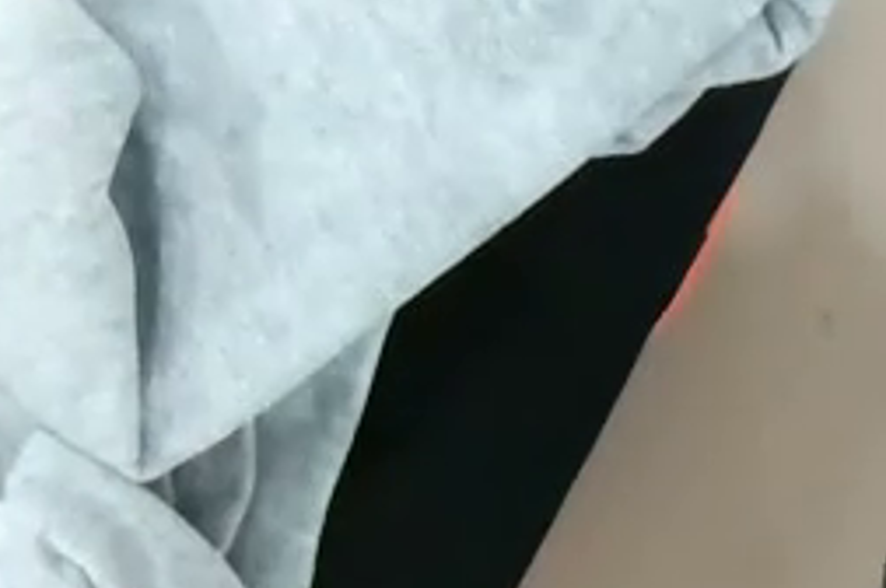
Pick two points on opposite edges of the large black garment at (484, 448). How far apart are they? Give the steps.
True size: about 4.4 cm
Edges: (376, 380), (560, 495)
Size in pixels = sqrt((560 - 376)^2 + (495 - 380)^2) = 217 px
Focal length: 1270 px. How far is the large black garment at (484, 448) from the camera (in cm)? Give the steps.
Distance = focal length * true size / size in pixels = 1270 * 4.4 / 217 = 25.8 cm
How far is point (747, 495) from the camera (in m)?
0.336
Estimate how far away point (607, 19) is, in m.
0.221
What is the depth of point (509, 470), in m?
0.251
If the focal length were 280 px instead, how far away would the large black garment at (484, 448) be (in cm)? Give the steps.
Distance = focal length * true size / size in pixels = 280 * 4.4 / 217 = 5.7 cm
